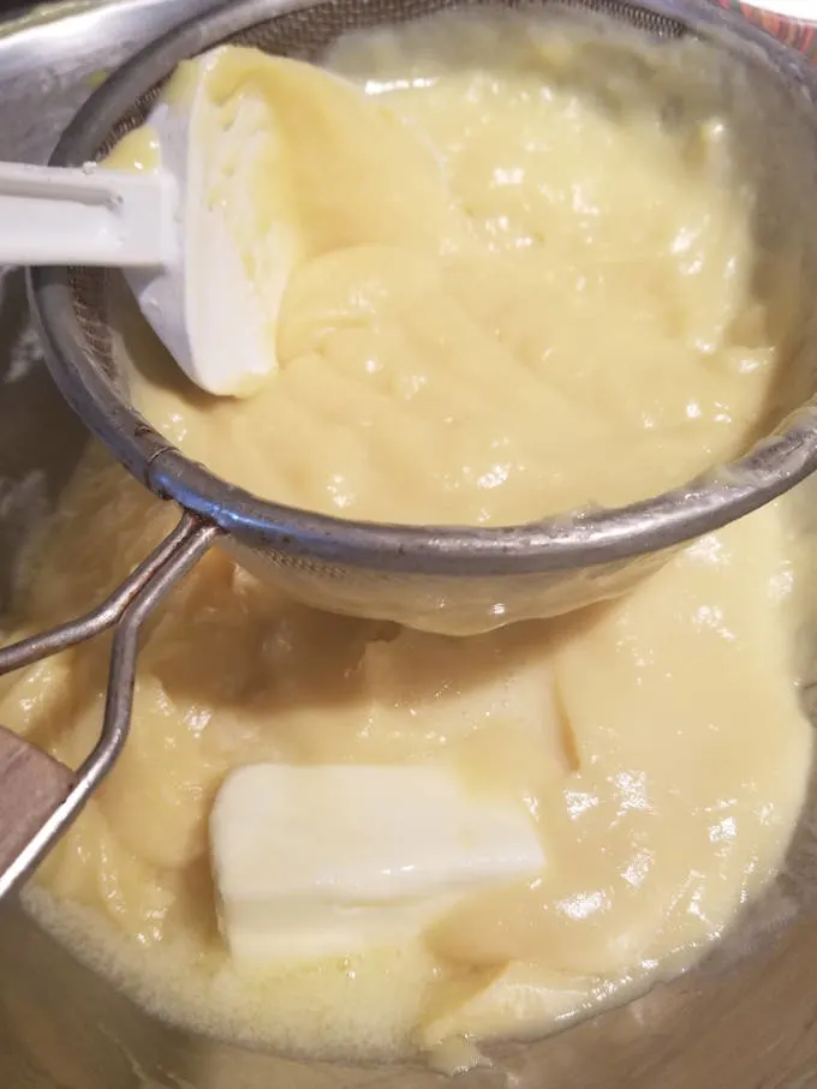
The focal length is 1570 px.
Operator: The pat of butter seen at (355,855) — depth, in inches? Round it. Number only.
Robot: 14
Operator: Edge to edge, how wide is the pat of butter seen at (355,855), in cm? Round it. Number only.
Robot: 4
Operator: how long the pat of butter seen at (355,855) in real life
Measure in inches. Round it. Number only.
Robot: 3
